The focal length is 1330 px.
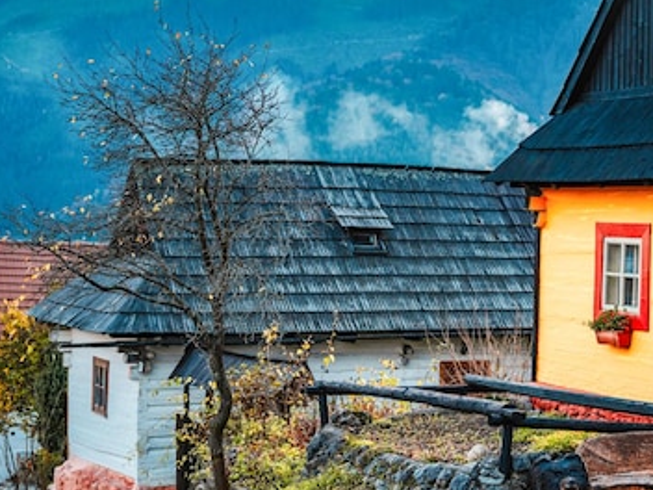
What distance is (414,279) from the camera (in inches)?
890

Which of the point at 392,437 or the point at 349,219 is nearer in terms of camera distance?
the point at 392,437

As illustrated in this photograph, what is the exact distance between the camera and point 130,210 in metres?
18.0

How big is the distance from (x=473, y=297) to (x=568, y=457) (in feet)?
42.0

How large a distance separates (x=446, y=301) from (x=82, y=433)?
21.2 ft

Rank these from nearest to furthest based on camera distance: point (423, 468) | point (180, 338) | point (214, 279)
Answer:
point (423, 468)
point (214, 279)
point (180, 338)

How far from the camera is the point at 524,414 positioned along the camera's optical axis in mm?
9879

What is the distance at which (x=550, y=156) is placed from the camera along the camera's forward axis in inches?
620

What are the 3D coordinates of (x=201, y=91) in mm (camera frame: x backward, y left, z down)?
(-15127, 1423, -1742)

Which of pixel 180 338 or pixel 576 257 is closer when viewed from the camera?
pixel 576 257

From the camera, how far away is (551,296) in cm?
1610

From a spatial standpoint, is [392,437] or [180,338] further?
[180,338]

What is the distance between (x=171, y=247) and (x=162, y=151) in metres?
4.95

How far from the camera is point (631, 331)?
14730 millimetres

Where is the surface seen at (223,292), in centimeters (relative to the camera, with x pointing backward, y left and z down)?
(-1479, 114, 52)

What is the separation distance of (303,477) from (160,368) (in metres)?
7.29

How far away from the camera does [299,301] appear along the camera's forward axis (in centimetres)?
2111

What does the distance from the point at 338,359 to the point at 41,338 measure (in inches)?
248

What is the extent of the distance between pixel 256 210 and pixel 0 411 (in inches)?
263

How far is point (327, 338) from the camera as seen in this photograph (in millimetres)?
21001

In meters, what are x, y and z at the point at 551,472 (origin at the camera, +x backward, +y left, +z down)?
(-9.98, -1.70, 1.71)

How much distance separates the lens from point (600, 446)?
10400mm

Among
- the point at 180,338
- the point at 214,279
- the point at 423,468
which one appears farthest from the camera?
the point at 180,338
